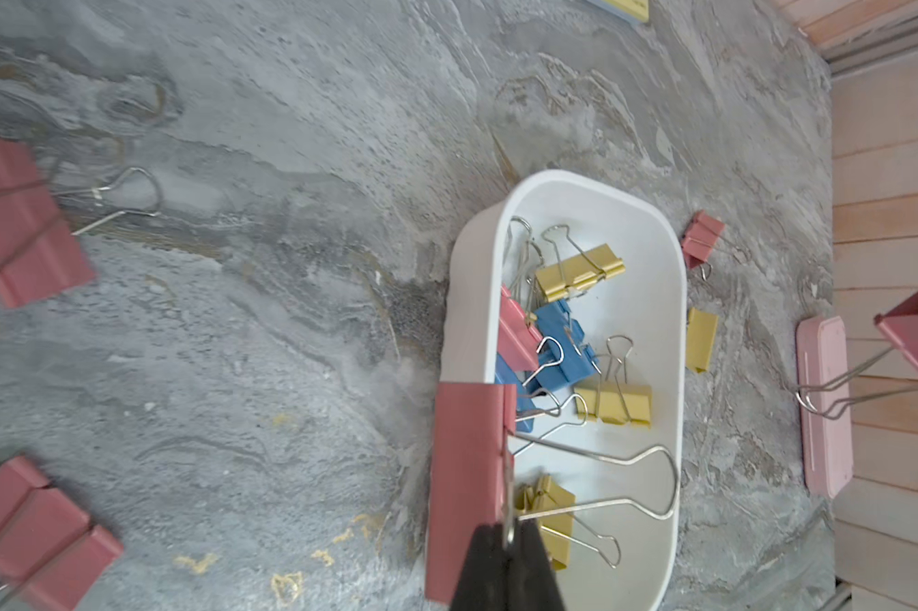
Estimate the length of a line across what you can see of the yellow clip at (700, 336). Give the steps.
True size ~ 5.1 cm
Endpoints: (697, 372), (703, 312)
Apparent size = sqrt((703 - 697)**2 + (372 - 312)**2) = 60 px
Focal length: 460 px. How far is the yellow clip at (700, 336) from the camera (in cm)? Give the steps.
Distance from the camera = focal length * true size / apparent size = 460 * 5.1 / 60 = 39.1 cm
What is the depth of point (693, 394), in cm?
42.3
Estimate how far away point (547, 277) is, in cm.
28.5
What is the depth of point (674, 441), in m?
0.30
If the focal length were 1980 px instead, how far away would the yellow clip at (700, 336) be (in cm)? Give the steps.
Distance from the camera = focal length * true size / apparent size = 1980 * 5.1 / 60 = 168.3 cm
